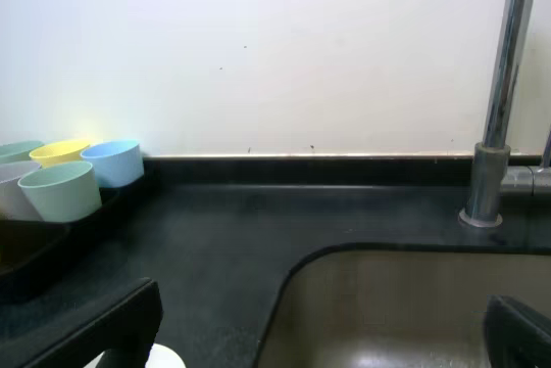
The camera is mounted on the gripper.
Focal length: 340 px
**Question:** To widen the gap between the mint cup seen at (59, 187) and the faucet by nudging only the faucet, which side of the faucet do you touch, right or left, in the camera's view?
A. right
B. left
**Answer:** B. left

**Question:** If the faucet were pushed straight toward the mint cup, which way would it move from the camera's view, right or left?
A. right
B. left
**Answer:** B. left

